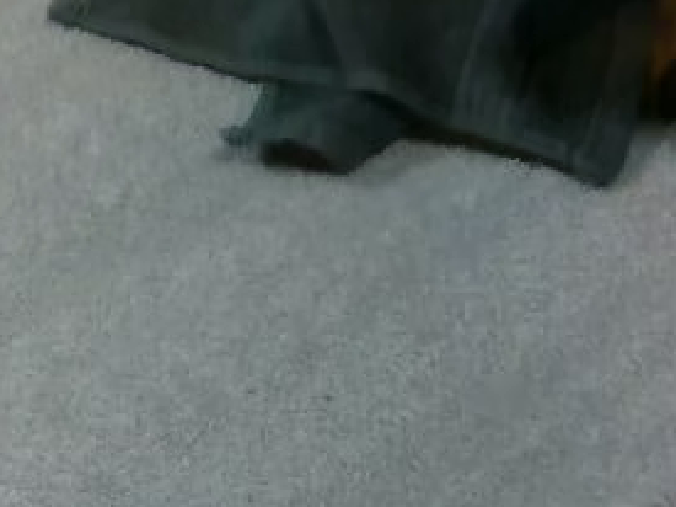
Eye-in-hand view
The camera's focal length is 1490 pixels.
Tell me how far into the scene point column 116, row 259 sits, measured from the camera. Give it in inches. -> It's about 21.2 in away.
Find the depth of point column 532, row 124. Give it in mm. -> That's 571 mm.
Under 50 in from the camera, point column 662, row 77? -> Yes
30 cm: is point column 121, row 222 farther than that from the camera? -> Yes
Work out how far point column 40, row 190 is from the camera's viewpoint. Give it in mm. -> Approximately 563 mm.
